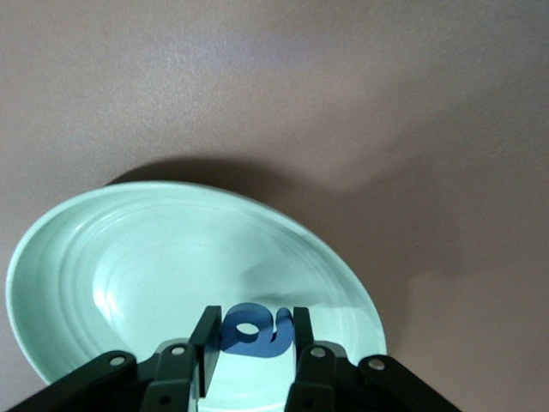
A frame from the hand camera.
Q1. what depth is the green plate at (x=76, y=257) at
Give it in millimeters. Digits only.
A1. 181

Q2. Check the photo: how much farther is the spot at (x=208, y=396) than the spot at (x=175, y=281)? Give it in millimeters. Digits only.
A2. 39

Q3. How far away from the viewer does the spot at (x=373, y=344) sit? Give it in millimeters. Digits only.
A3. 158

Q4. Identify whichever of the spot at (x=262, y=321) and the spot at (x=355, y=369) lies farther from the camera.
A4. spot at (x=262, y=321)

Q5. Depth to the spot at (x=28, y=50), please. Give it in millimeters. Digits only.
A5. 142

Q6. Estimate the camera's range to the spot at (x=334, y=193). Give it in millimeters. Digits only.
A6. 155

